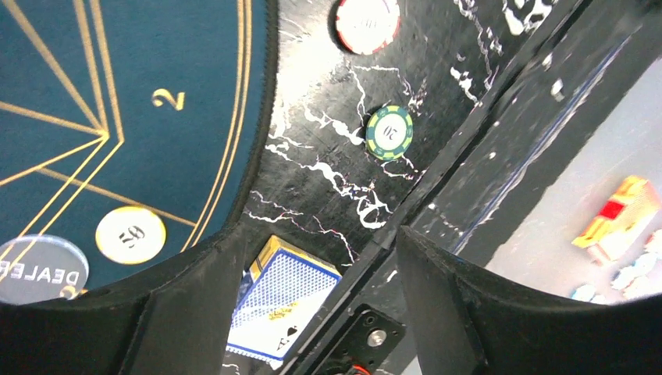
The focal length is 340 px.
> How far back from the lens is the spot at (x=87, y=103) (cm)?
18.8cm.
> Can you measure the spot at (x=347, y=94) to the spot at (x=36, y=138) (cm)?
19.3cm.
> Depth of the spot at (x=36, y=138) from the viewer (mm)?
185mm.
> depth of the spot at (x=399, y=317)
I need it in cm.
35.3cm.
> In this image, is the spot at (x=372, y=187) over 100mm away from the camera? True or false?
True.
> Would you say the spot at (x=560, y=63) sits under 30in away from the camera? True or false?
True.
